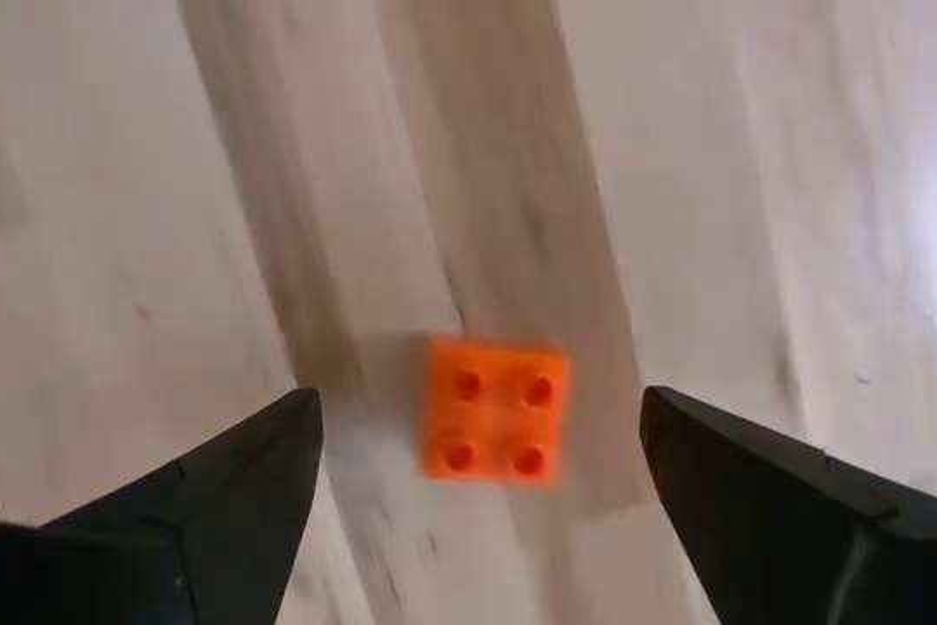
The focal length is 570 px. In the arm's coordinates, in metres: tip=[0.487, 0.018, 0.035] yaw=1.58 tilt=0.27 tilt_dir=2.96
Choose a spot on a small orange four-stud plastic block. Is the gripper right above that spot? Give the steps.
Small orange four-stud plastic block: pixel (498, 391)
Going straight down, the gripper lands at: (475, 386)
Offset right in the picture ≈ 0.005 m
Offset up in the picture ≈ -0.002 m
Picture right, in the arm's axes = (cos(yaw), sin(yaw)) = (cos(1.58), sin(1.58)) = (-0.009, 1.000)
Picture up, in the arm's axes = (-sin(yaw), cos(yaw)) = (-1.000, -0.009)
Move = offset right * picture right + offset up * picture up = 0.005 * (-0.009, 1.000) + (-0.002) * (-1.000, -0.009) = (0.002, 0.005) m
New position = tip + move = (0.487, 0.018) + (0.002, 0.005) = (0.489, 0.023) m
Distance to move = sqrt(0.002^2 + 0.005^2) = 0.005 m
Lined up (within 0.02 m)? 0.005 < 0.02, so yes
